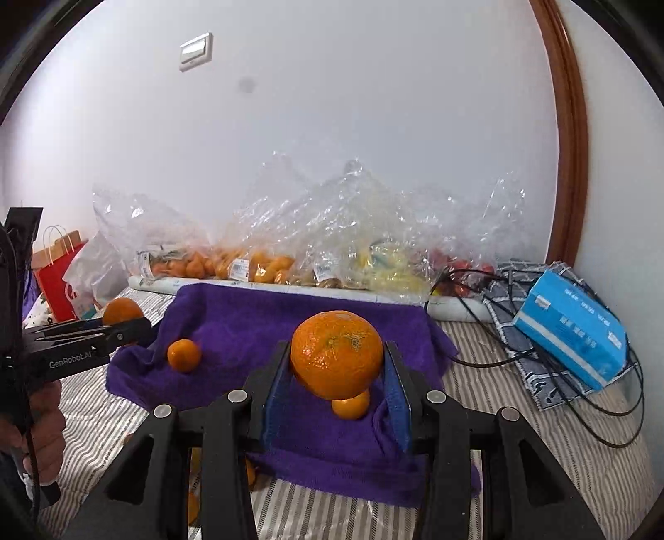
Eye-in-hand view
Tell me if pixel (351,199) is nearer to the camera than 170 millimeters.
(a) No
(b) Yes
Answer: a
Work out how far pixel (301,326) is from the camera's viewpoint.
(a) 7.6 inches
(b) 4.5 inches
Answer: b
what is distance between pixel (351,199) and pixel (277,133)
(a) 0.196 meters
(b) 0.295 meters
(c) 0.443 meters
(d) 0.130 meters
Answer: a
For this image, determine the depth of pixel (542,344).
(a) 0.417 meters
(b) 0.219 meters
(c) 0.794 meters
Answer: b
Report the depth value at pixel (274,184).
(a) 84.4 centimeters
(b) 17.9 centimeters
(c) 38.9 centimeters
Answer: c
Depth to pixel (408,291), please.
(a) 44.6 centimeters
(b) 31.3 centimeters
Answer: b
